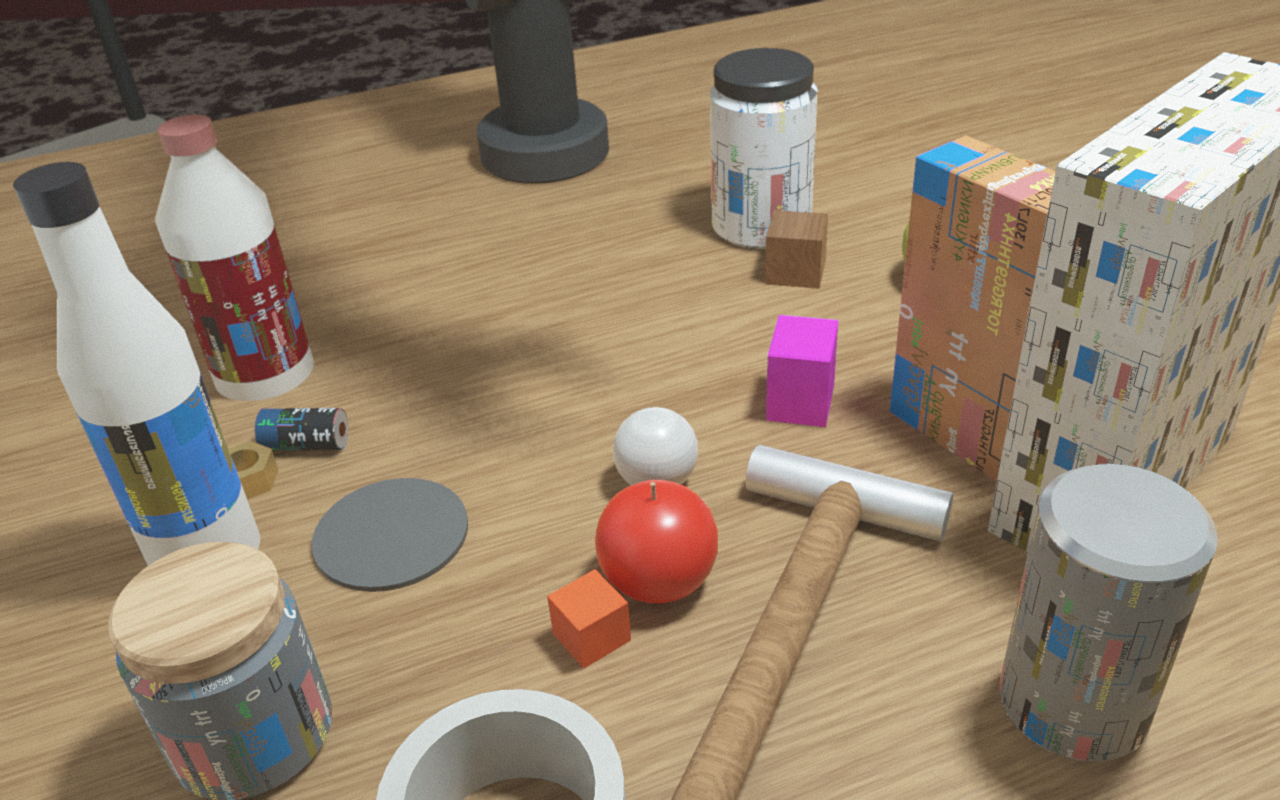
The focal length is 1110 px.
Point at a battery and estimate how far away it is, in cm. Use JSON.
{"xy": [302, 428], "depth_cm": 67.4}
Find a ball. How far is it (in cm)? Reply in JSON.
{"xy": [655, 447], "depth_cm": 61.0}
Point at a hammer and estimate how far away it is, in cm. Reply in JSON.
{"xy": [798, 598], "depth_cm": 53.9}
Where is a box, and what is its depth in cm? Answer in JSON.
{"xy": [1150, 291], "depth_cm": 46.6}
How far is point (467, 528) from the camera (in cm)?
62.6
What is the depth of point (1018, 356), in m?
0.580
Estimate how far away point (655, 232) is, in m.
0.886
